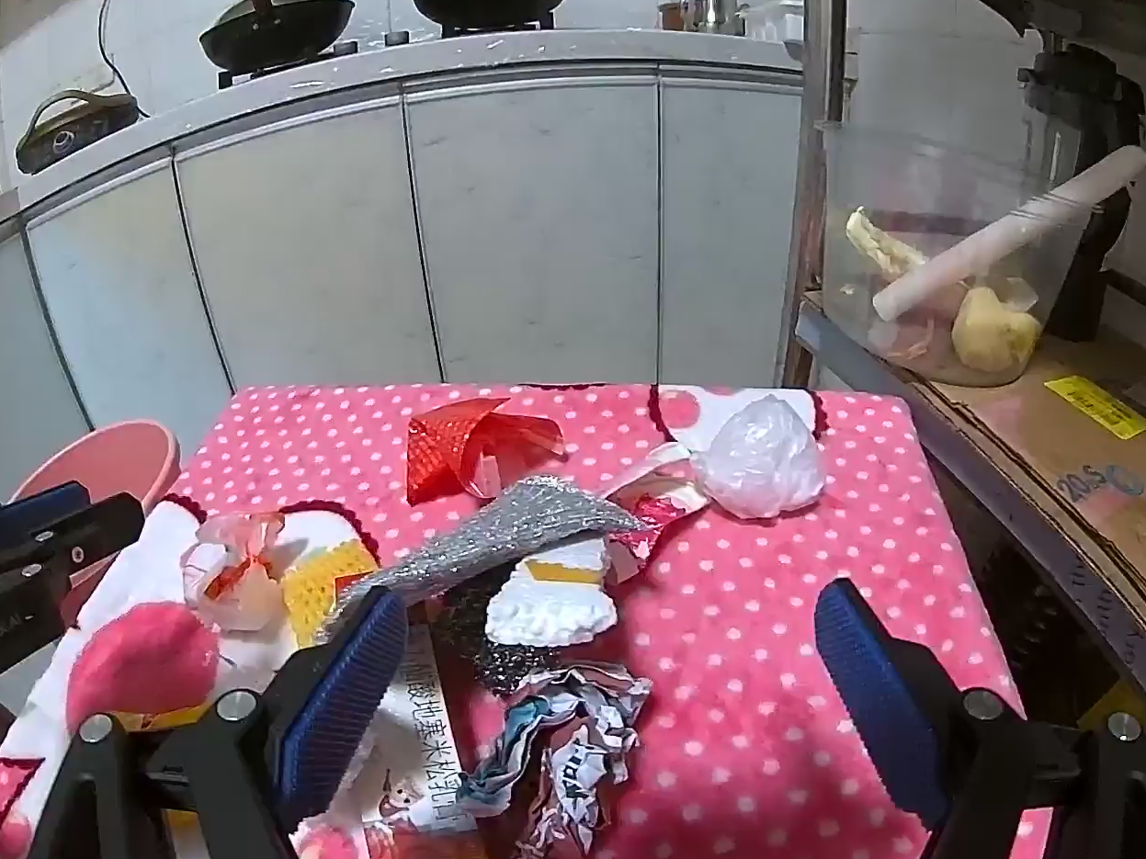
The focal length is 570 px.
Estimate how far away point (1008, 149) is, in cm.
54.5
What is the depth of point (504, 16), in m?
0.83
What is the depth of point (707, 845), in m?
0.16
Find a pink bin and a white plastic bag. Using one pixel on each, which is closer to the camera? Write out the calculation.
Pink bin: at (136, 454), depth ≈ 38.8 cm
White plastic bag: at (758, 467), depth ≈ 27.8 cm
Compare the depths: 27.8 < 38.8
Answer: white plastic bag
